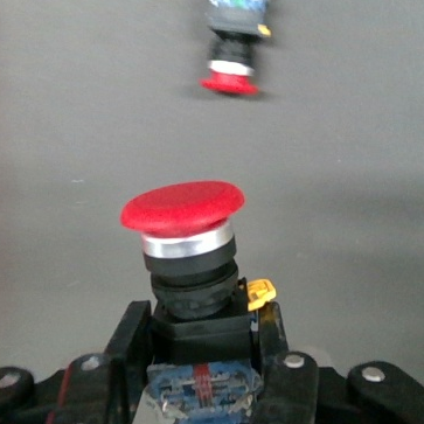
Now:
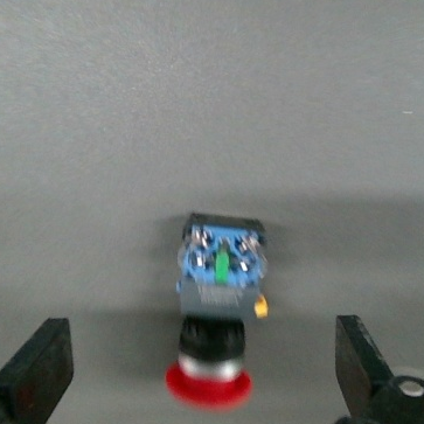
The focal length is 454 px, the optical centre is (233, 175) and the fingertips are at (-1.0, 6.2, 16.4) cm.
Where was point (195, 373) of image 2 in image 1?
[221, 70]
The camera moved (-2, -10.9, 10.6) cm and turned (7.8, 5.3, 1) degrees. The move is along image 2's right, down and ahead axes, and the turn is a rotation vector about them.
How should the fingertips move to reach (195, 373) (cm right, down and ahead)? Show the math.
In image 1: (221, 70)
Lens distortion: small
Corrected for the turn = (221, 70) rotated by (-7.8, -5.3, -1) degrees = (178, 134)
Disparity in y = 134 - 373 = -239 px
Pixels from centre = 134 - 175 = -41 px
Depth = (focal length · move down - pixels from centre · move ahead) / disparity = (454 · (-10.9) - (-41) · 10.6) / (-239) = (-4948.6 - (-434.6)) / (-239) = -4514 / (-239) = 18.9 cm
Right of the camera = (x - centre x) · depth / focal length = (195 - 233) · 18.9 / 454 = -1.6 cm
Down from the camera = (y - centre y) · depth / focal length = (373 - 175) · 18.9 / 454 = 8.2 cm
From the fingertips = (right, down, depth) - fingertips = (-1.6, 8.2, 18.9) - (-1.0, 6.2, 16.4) = (-0.6, 2.0, 2.5) cm
Would the fingertips close on that exact spot? no
